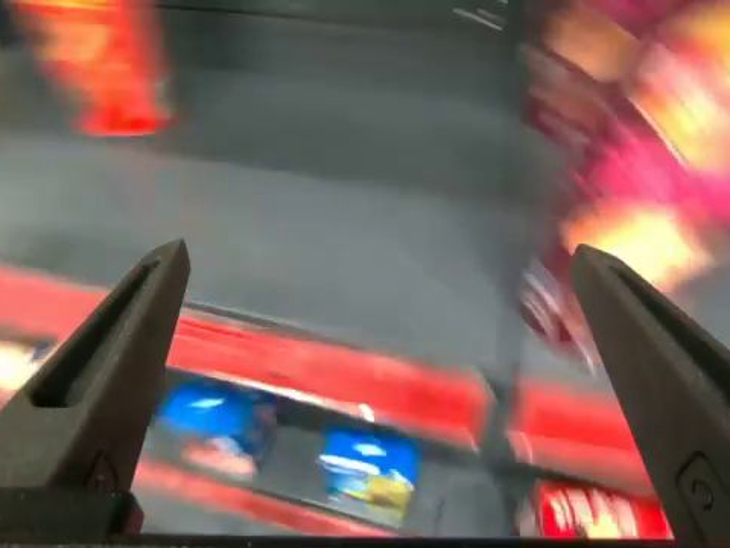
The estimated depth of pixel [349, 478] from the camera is 536 mm.
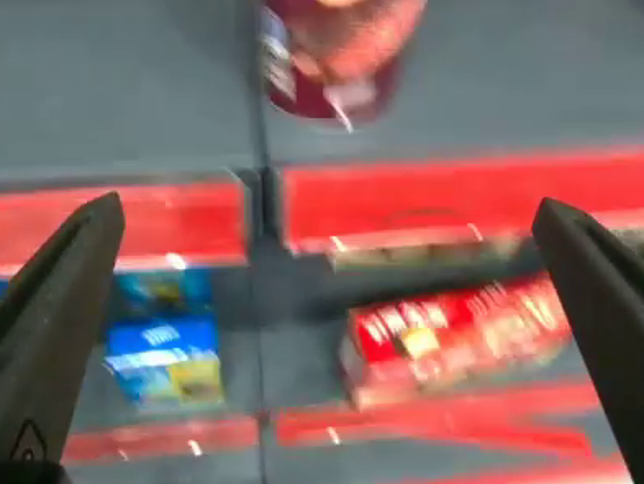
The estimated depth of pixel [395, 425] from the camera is 597 mm.
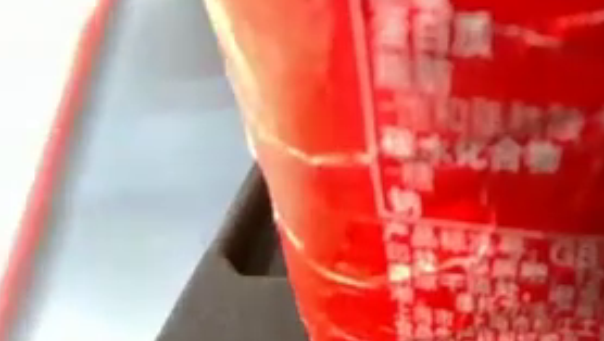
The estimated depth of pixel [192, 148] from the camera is 253 mm.
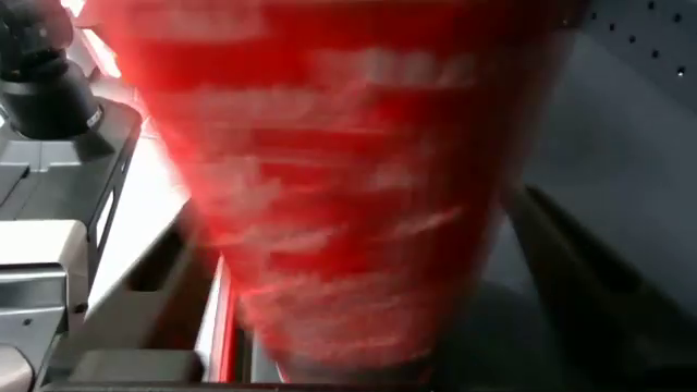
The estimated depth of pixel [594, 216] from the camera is 203 mm.
